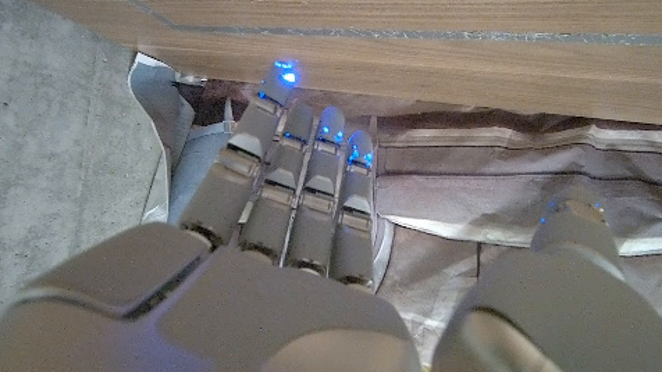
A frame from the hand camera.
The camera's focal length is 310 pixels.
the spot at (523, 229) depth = 20 inches.
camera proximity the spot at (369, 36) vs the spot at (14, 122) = The spot at (369, 36).
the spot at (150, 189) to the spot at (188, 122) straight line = 7 inches.
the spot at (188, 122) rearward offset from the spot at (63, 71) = 8 inches.
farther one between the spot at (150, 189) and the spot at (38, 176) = The spot at (150, 189).
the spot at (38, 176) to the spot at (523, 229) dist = 33 inches.
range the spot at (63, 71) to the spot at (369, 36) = 22 inches.
